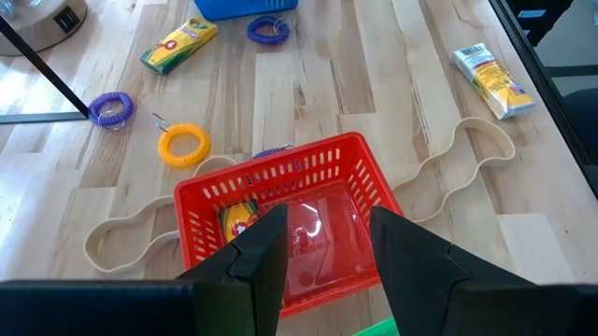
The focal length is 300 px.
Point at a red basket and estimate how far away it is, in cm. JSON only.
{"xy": [322, 176], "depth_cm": 27.4}
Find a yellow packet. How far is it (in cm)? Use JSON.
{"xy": [505, 96], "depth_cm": 30.3}
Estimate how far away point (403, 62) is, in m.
0.360
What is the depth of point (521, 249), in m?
0.252
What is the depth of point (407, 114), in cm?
32.3
